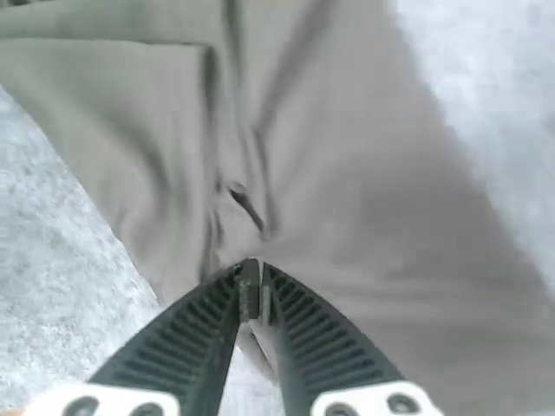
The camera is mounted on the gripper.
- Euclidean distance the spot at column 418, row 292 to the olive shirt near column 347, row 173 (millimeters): 78
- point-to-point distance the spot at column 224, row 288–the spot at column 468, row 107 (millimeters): 130
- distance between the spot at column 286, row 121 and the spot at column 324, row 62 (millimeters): 29
